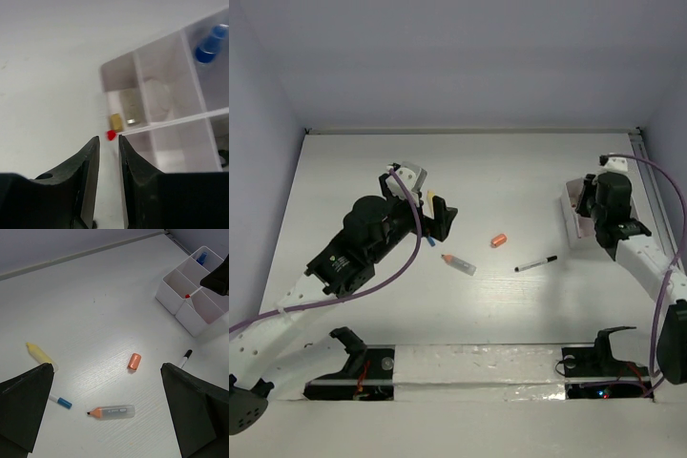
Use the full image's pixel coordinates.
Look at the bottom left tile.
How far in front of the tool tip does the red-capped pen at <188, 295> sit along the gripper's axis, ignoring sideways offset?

Around 33.2cm forward.

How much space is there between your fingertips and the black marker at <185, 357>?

Something like 39.7cm.

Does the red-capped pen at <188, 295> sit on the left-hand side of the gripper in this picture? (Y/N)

N.

